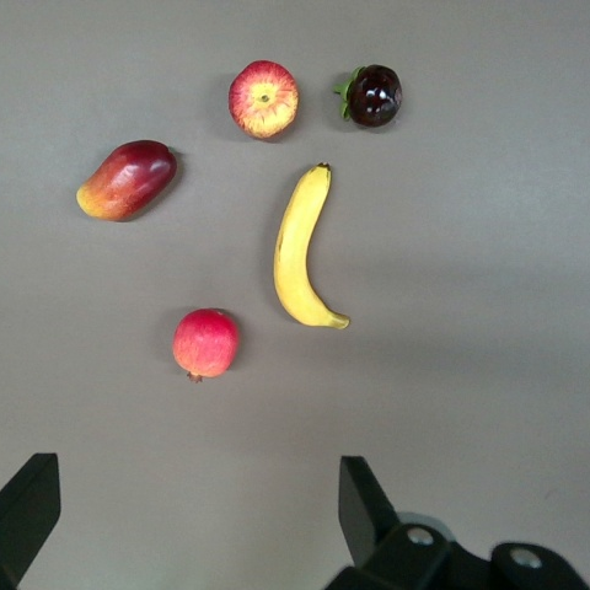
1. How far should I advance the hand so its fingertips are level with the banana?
roughly 388 mm
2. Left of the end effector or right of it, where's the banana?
right
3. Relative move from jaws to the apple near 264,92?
right 46 mm, up 244 mm and forward 340 mm
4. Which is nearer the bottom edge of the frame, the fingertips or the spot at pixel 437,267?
the fingertips
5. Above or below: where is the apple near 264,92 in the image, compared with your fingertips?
above
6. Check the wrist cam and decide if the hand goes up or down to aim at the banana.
up
